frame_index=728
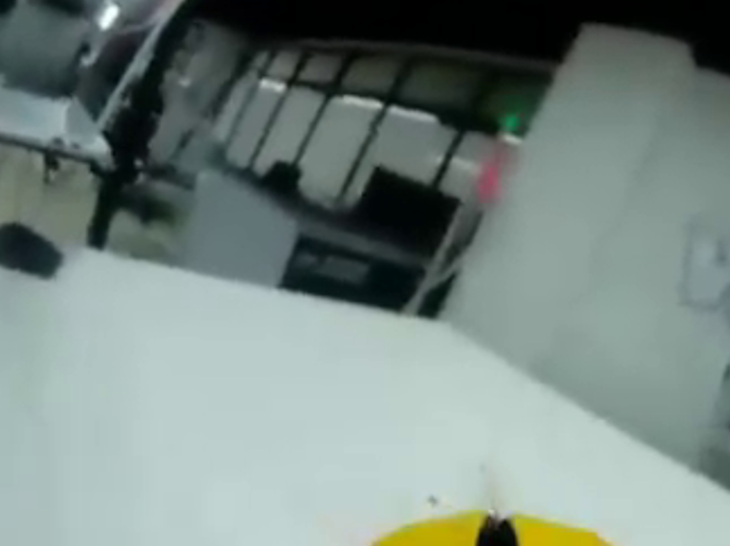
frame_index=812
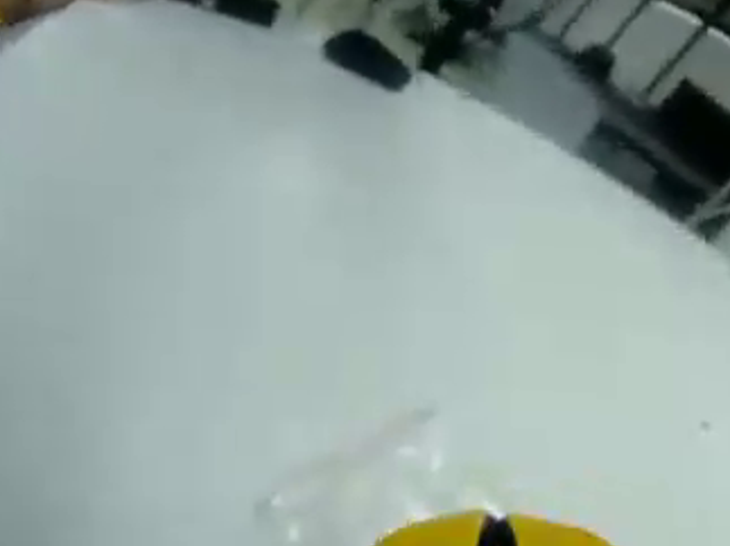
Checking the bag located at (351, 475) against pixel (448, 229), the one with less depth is the bag located at (351, 475).
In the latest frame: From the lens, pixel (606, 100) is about 1.86m away.
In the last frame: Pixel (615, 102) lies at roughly 1.92m from the camera.
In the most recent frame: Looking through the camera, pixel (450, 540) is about 0.09m away.
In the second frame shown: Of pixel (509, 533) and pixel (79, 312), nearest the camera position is pixel (509, 533).
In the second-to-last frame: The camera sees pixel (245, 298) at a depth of 0.68m.
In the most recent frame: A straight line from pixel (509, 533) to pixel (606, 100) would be 2.22m long.
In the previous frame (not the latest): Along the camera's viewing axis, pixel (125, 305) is 0.47m out.
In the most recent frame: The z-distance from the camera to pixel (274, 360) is 0.20m.
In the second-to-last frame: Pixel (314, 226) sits 2.19m from the camera.
